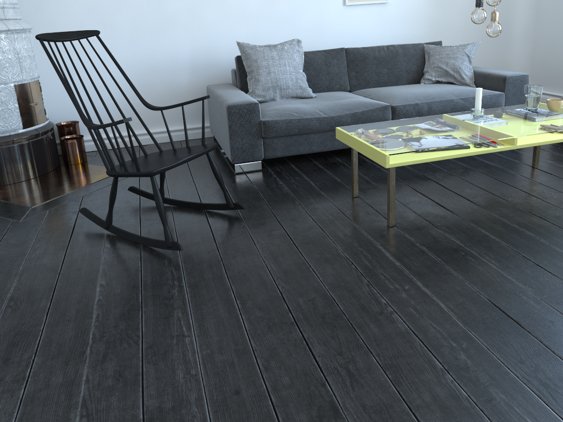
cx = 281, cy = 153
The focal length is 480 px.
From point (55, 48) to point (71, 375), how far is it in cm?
299

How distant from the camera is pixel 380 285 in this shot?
6.19 ft

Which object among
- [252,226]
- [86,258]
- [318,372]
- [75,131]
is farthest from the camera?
[75,131]

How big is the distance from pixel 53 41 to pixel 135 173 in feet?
2.88

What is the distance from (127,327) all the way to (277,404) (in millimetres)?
654

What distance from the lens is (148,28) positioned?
3967 millimetres

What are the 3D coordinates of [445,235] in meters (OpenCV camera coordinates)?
(0.77, 0.38, 2.26)

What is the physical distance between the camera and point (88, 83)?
395cm

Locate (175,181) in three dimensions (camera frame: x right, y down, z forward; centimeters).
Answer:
(-70, 18, 322)

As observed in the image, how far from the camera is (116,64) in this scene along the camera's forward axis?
2.66 metres

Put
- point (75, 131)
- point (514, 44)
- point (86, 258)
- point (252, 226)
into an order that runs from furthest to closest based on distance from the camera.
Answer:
point (514, 44), point (75, 131), point (252, 226), point (86, 258)

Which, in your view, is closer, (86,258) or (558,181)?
(86,258)

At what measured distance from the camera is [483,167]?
315 centimetres

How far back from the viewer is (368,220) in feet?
8.10

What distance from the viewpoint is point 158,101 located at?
4.14 meters

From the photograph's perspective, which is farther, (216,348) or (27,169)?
(27,169)

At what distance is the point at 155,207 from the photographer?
2.78 meters

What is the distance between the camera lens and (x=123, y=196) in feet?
9.80

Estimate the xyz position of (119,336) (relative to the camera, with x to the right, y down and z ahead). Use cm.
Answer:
(-56, 63, 167)

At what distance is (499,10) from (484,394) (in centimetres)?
438

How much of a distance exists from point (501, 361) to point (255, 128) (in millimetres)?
2108

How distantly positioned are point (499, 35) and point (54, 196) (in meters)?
4.34

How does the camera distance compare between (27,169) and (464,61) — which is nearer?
(27,169)
